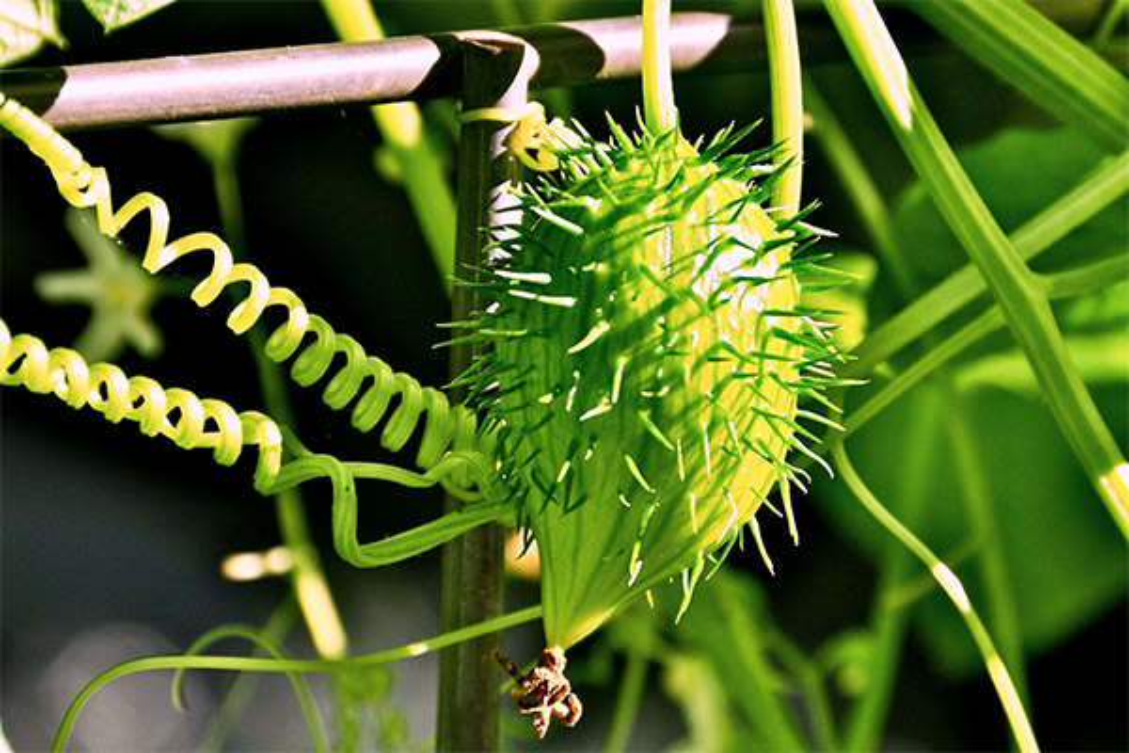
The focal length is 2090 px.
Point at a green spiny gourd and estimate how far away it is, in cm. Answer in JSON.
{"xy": [642, 366], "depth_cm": 18.2}
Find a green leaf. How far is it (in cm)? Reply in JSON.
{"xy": [1011, 418], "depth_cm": 29.8}
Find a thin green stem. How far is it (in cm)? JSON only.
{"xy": [281, 411], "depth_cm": 26.4}
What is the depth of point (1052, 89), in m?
0.228
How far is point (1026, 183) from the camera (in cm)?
27.8
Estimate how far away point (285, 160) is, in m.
0.297
